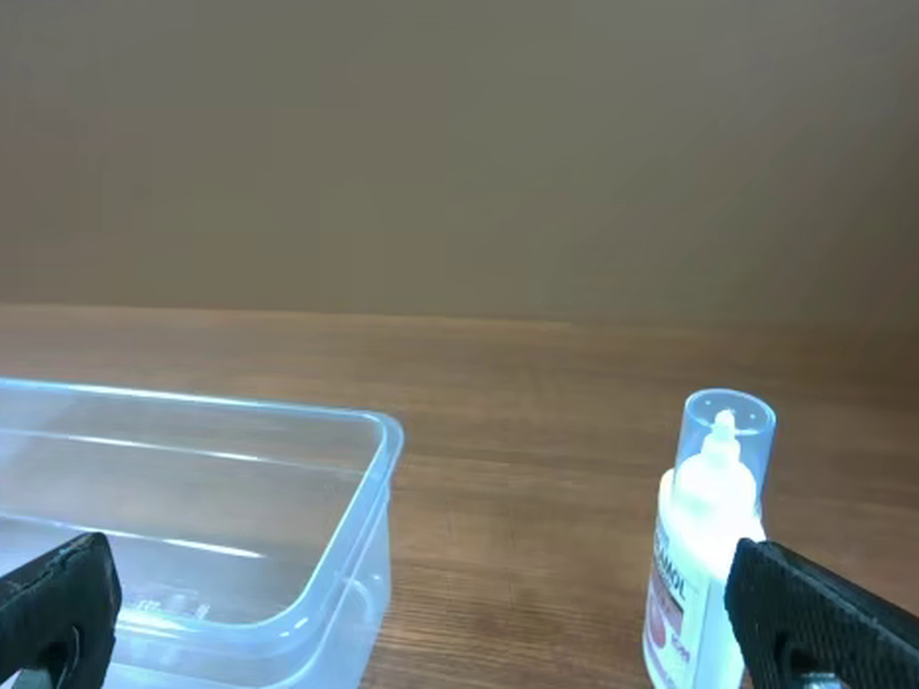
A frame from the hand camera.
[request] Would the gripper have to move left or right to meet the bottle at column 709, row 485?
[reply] right
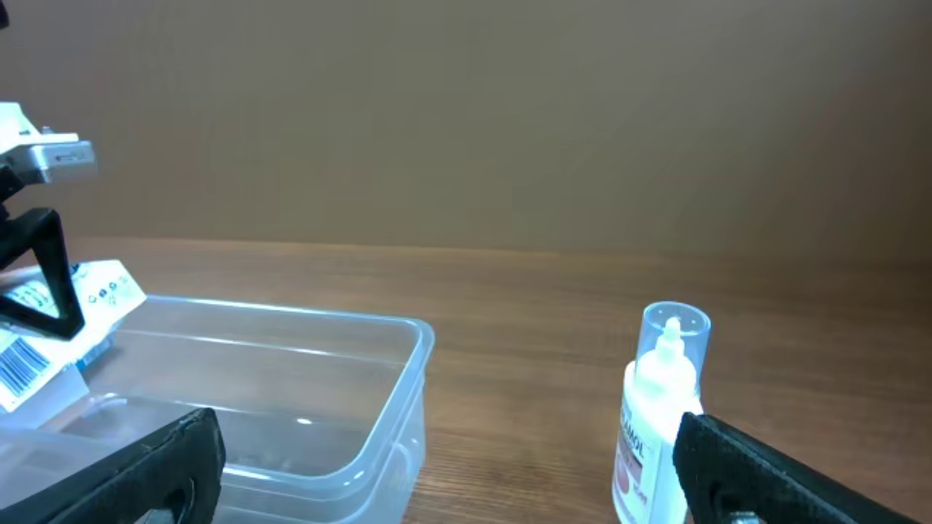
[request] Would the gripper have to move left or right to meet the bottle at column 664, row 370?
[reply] right
